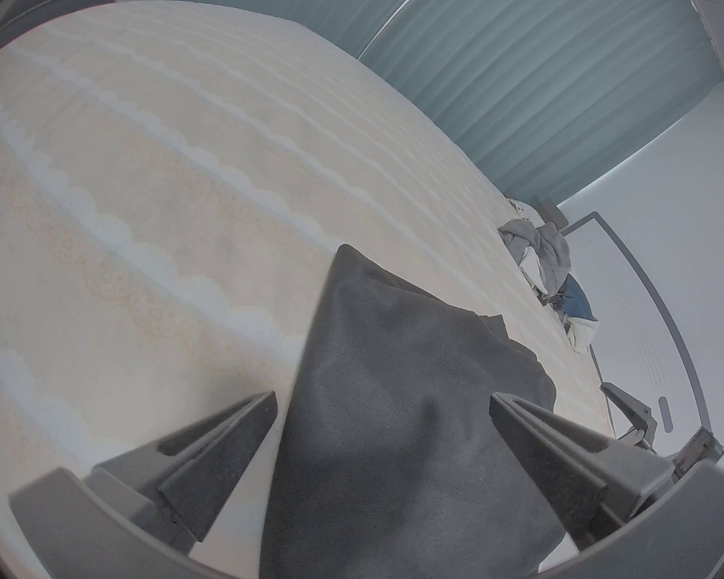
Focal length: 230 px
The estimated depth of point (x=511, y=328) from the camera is 28 centimeters.
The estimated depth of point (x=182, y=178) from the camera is 11 centimeters.
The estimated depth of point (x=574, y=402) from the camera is 36 centimeters.
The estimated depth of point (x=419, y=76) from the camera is 101 centimeters.
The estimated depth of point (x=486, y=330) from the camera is 19 centimeters.
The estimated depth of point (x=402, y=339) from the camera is 14 centimeters.
